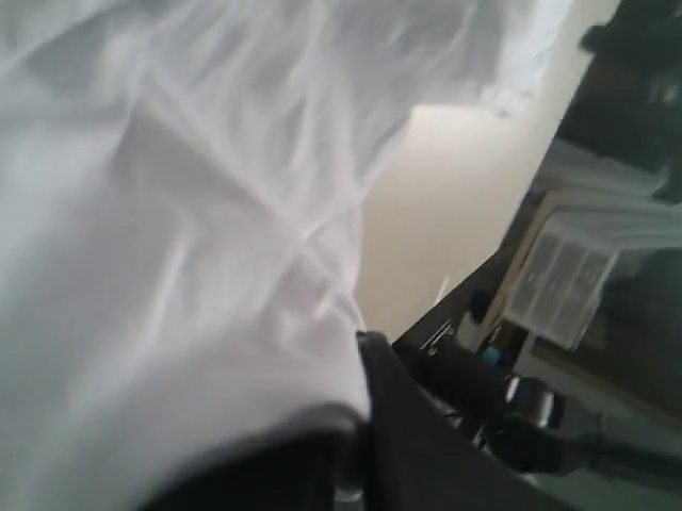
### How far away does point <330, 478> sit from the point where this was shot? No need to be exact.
Roughly 7 centimetres.

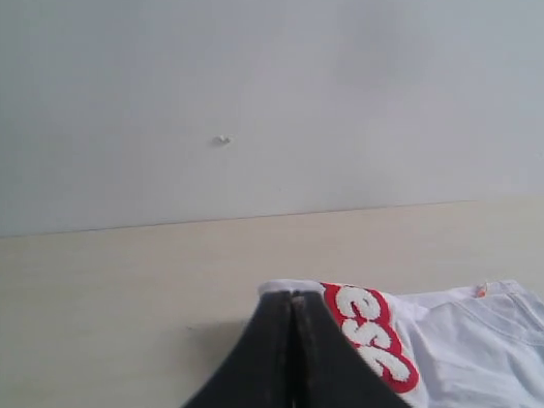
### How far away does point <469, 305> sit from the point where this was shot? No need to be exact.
Roughly 55 centimetres.

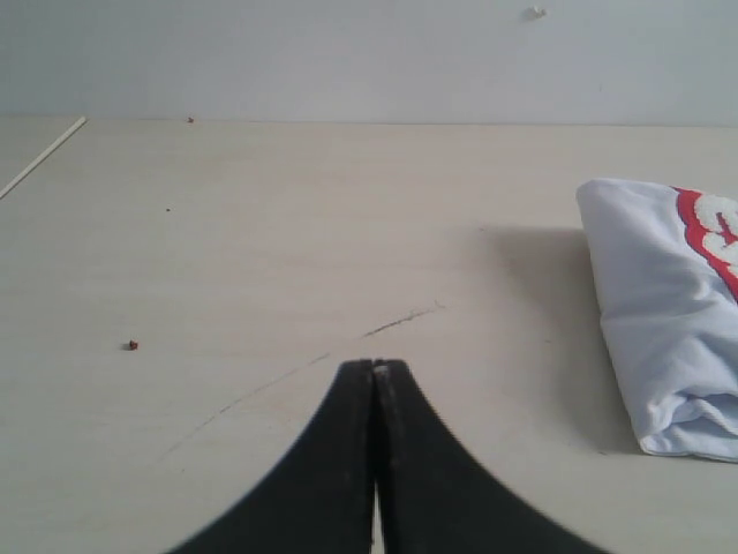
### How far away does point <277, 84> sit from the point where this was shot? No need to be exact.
Roughly 65 centimetres.

